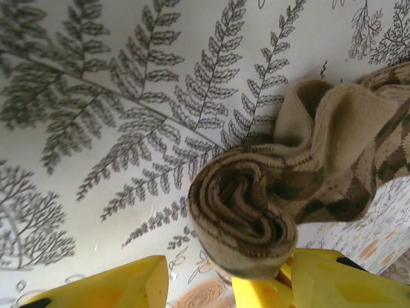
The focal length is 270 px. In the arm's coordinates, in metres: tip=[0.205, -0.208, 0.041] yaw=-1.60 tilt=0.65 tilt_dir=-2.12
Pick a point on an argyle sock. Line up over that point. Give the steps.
Argyle sock: pixel (240, 216)
Spot straight below the gripper: (190, 210)
Offset right in the image ≈ 0.008 m
Offset up in the image ≈ 0.017 m, ignoring height (the point only appears below the landing spot because of the viewpoint)
Image right, in the arm's axes = (cos(yaw), sin(yaw)) = (cos(-1.60), sin(-1.60)) = (-0.029, -1.000)
Image up, in the arm's axes = (-sin(yaw), cos(yaw)) = (1.000, -0.029)
Move = offset right × image right + offset up × image up = 0.008 × (-0.029, -1.000) + 0.017 × (1.000, -0.029) = (0.017, -0.008) m
Goal = tip + move = (0.205, -0.208) + (0.017, -0.008) = (0.222, -0.216) m
Distance to move = √(0.017² + (-0.008)²) = 0.019 m
Lined up to begin with (within 0.02 m)? 0.019 < 0.02, so yes
